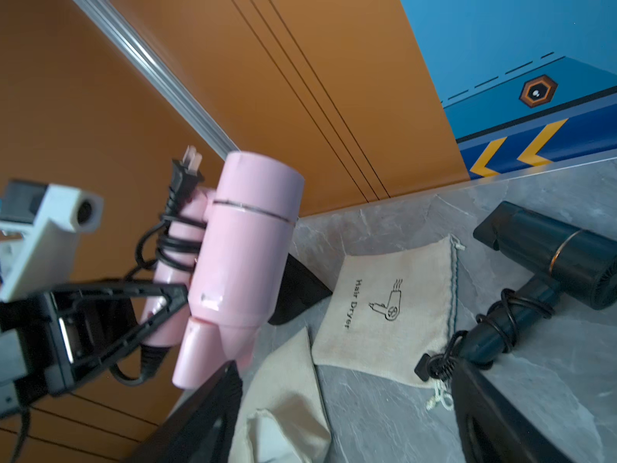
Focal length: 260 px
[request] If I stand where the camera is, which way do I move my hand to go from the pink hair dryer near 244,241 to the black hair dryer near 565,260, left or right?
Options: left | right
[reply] right
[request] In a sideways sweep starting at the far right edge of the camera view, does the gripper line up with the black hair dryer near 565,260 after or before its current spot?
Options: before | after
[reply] before
